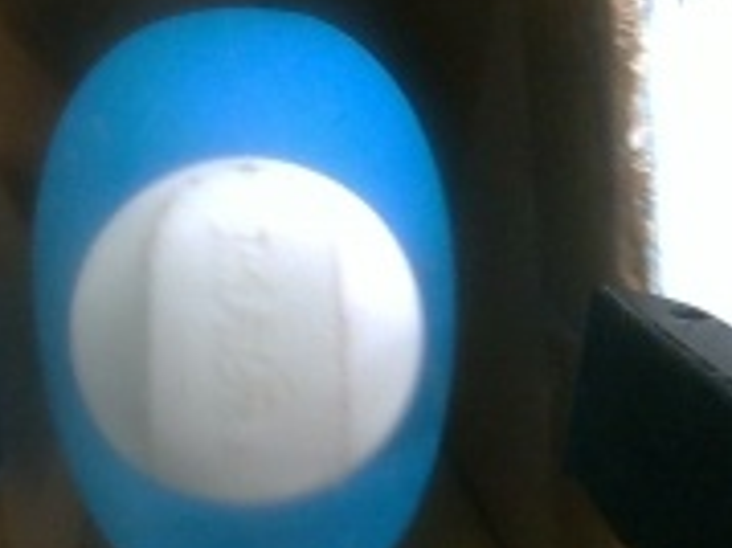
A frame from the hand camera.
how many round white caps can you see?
there is one round white cap.
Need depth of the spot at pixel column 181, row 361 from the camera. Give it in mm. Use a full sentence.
The scene depth at the spot at pixel column 181, row 361 is 74 mm.
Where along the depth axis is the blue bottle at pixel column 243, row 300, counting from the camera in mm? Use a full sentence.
The scene depth at the blue bottle at pixel column 243, row 300 is 73 mm.
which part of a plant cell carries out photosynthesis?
the chloroplast
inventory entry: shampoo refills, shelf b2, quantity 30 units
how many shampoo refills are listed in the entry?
the entry lists 30 units of shampoo refills.
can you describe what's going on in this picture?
it's a blurry close-up of something blue and oval with a round white top that has raised lettering on it. the surroundings are dark and brownish, with a very bright patch at the upper right. a black piece, probably part of the gripper, pokes in at the lower right.
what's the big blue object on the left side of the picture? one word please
bottle
